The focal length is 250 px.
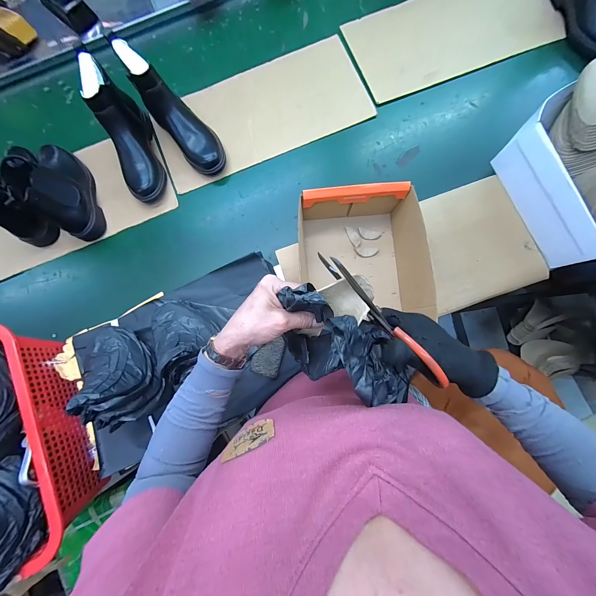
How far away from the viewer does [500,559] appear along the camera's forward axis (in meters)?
0.139

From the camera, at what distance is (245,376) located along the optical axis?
17.28 inches

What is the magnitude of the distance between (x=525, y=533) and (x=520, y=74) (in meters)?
0.913

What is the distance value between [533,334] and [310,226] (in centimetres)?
84.8

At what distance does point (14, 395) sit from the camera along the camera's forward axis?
1.257ft

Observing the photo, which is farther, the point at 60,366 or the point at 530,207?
the point at 530,207

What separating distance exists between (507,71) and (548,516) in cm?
88.2

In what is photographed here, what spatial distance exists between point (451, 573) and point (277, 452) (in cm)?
12.0

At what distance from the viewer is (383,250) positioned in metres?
0.536

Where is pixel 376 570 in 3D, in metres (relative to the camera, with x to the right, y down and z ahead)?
(0.044, 0.155, 0.145)

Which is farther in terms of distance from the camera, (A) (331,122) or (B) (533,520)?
(A) (331,122)

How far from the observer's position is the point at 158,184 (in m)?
0.595

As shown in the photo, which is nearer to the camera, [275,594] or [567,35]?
[275,594]

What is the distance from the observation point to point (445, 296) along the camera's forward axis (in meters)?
0.540

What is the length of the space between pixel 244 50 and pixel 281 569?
3.214 ft

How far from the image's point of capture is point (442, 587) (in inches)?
5.38

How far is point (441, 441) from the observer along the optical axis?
0.192m

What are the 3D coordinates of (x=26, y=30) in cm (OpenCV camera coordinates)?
(-69.9, -68.8, 65.4)

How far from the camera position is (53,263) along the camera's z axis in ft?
2.036

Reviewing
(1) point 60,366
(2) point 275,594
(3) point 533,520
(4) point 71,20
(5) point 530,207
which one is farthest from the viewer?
(4) point 71,20

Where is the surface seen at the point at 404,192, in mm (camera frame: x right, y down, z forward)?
(192, -189, 456)

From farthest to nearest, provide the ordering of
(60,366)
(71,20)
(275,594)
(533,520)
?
1. (71,20)
2. (60,366)
3. (533,520)
4. (275,594)

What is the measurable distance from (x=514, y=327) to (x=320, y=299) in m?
0.955
